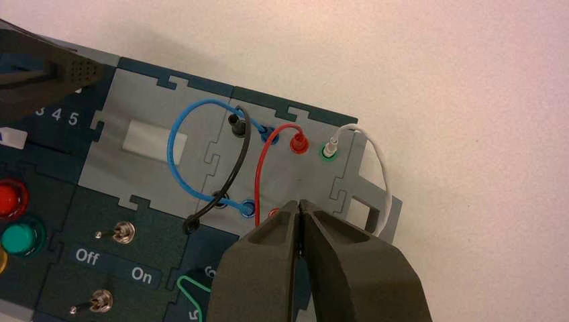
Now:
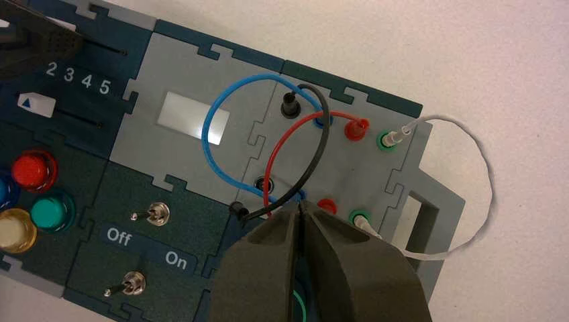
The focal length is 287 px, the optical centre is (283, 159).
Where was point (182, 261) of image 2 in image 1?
[148, 276]
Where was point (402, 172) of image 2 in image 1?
[343, 179]
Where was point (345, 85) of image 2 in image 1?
[288, 105]
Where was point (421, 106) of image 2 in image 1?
[355, 119]
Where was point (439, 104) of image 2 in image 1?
[386, 118]
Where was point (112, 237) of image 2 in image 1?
[80, 258]
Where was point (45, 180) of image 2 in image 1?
[16, 208]
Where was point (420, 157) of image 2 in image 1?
[359, 164]
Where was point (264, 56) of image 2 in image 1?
[215, 83]
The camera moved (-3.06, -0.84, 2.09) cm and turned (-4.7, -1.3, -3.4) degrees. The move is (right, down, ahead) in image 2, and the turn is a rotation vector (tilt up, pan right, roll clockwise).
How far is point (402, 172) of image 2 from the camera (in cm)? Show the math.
Match in image 1: (343, 179)
Lens distortion: small
With the camera's turn undone = (343, 179) rotated by (4.7, 1.3, 3.4) degrees = (349, 159)
Shift in x = 349 − 402 = -53 px
Pixels from centre = 349 − 283 = 66 px
Depth = (focal length × move right − pixels from centre × move ahead) / shift = (287 × (-3.06) − 66 × 2.09) / (-53) = (-878.22 − 137.94) / (-53) = -1016.16 / (-53) = 19.2 cm
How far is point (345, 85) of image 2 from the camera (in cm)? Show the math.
Match in image 1: (288, 105)
Lens distortion: small
With the camera's turn undone = (288, 105) rotated by (4.7, 1.3, 3.4) degrees = (299, 81)
Shift in x = 299 − 345 = -46 px
Pixels from centre = 299 − 283 = 16 px
Depth = (focal length × move right − pixels from centre × move ahead) / shift = (287 × (-3.06) − 16 × 2.09) / (-46) = (-878.22 − 33.44) / (-46) = -911.66 / (-46) = 19.8 cm
